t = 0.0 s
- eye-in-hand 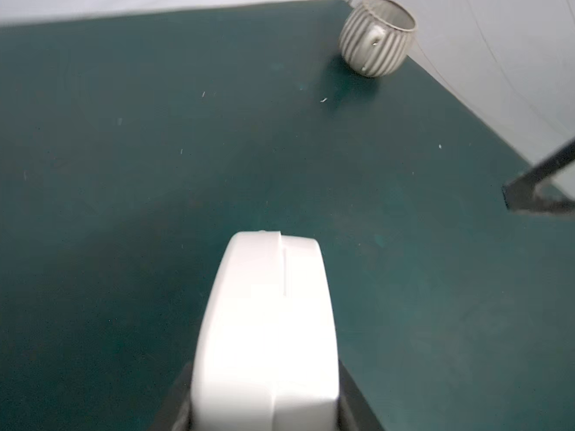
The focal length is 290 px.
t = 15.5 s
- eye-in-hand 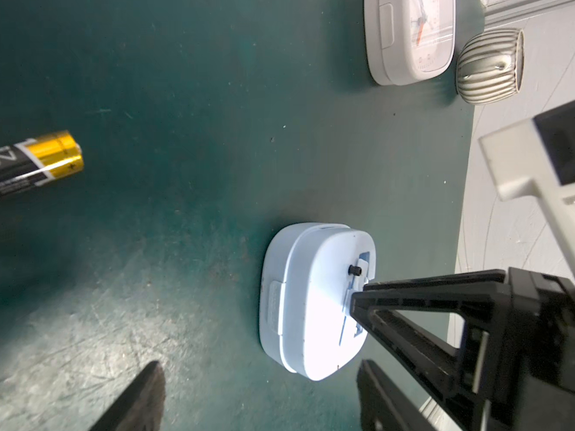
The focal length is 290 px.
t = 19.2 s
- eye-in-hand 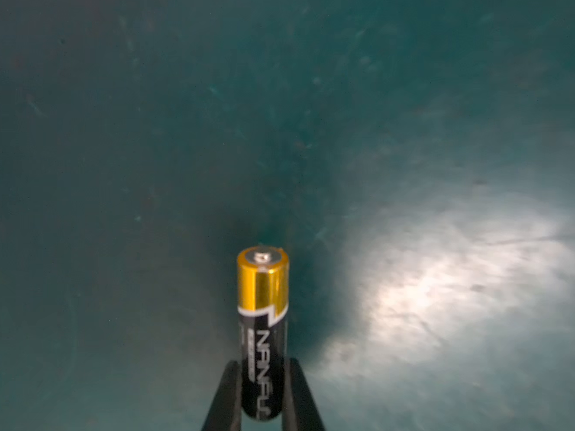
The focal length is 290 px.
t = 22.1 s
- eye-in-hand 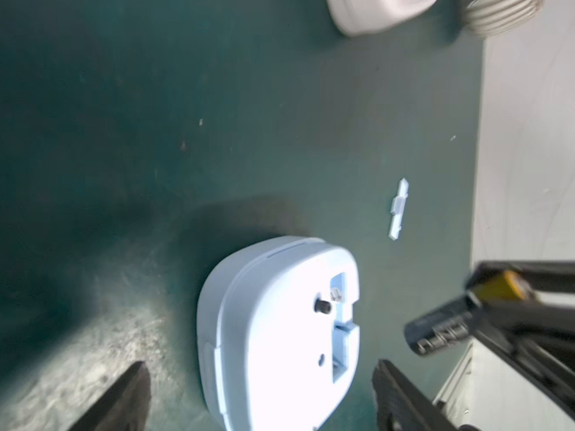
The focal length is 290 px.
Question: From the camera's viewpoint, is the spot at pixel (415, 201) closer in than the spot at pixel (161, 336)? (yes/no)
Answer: No.

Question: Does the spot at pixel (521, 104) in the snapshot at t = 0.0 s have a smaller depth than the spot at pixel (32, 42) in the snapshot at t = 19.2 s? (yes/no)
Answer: No.

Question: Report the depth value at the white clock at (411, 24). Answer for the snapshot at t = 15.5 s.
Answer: 24.0 centimeters.

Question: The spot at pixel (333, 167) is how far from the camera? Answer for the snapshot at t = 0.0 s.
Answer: 33.0 centimeters.

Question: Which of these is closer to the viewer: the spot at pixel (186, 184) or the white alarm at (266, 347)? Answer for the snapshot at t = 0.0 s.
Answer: The white alarm at (266, 347).

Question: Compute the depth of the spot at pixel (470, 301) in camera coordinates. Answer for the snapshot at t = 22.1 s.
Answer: 11.9 centimeters.

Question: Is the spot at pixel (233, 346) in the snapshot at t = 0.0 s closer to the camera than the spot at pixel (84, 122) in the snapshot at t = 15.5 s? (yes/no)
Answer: Yes.

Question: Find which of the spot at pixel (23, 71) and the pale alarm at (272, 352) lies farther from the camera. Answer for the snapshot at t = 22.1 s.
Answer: The pale alarm at (272, 352).

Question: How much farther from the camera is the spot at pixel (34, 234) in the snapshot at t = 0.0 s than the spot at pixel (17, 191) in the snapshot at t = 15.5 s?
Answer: 9.5 centimeters.

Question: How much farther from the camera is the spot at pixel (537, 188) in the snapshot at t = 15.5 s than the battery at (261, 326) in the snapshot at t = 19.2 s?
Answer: 4.3 centimeters.

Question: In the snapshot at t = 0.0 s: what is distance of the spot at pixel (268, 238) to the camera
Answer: 10.4 centimeters.

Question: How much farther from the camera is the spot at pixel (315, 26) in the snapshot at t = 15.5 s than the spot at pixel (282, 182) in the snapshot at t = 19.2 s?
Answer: 11.6 centimeters.

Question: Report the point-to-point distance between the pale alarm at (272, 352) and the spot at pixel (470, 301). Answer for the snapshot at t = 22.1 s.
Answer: 8.0 centimeters.

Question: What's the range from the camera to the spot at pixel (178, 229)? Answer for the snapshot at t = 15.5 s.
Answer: 13.6 centimeters.

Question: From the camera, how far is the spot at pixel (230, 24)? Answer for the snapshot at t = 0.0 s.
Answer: 40.2 centimeters.

